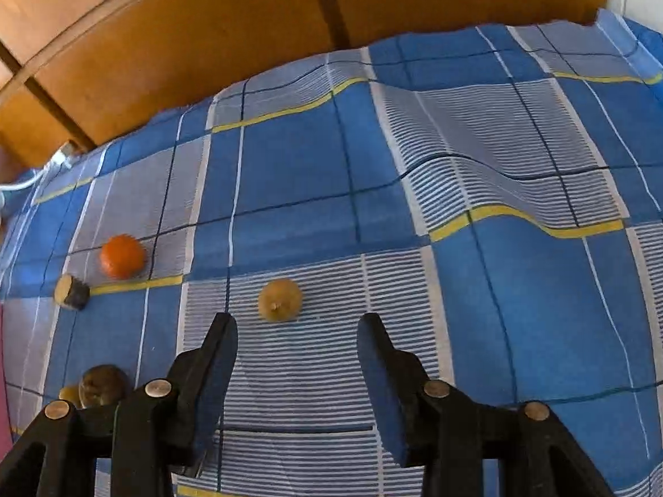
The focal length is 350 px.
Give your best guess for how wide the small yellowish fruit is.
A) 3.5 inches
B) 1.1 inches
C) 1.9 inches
B)
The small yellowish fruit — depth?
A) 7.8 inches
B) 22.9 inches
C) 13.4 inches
A)
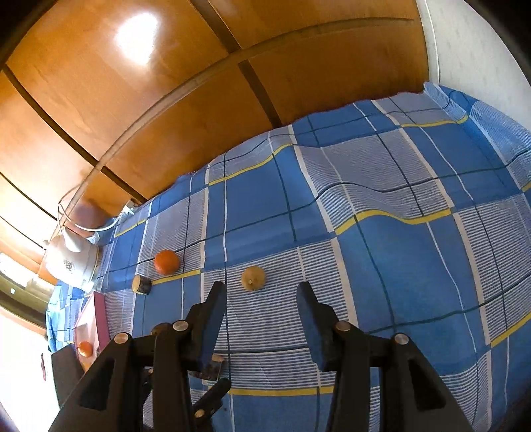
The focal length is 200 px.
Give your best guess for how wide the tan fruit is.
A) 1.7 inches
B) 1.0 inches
B)
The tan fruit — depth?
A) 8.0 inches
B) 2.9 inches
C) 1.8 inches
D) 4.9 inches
A)
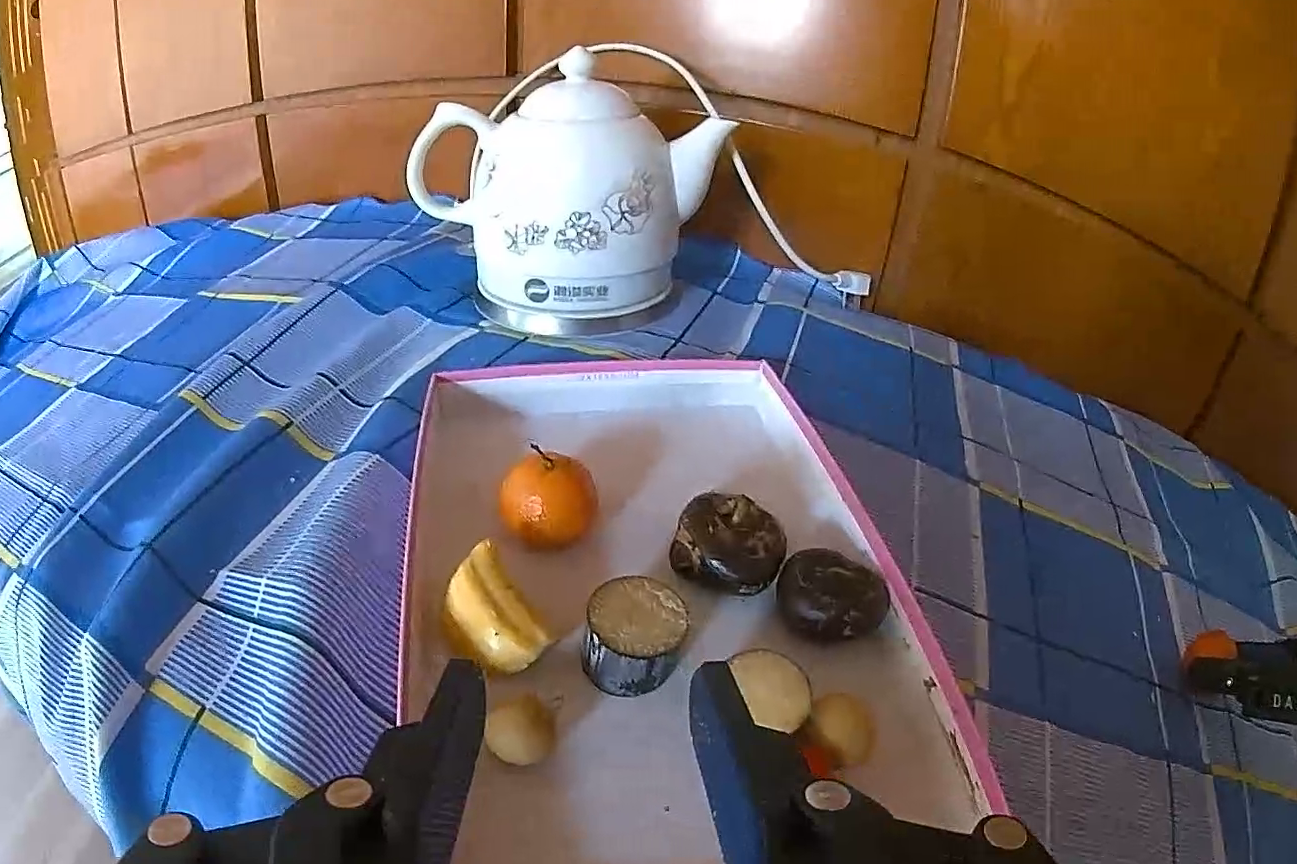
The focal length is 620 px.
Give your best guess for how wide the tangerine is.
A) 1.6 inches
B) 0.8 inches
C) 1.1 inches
A)
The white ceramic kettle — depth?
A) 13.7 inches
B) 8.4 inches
A)
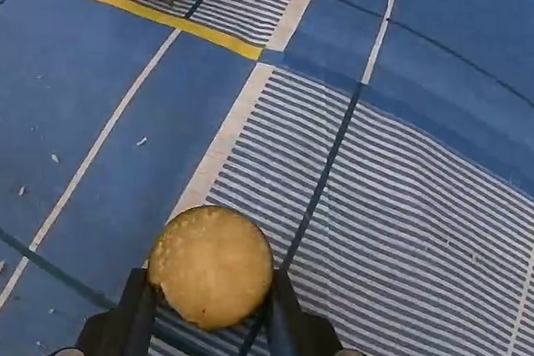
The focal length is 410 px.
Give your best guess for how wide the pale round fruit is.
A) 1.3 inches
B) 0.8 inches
A)
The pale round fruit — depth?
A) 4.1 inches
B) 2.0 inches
A)
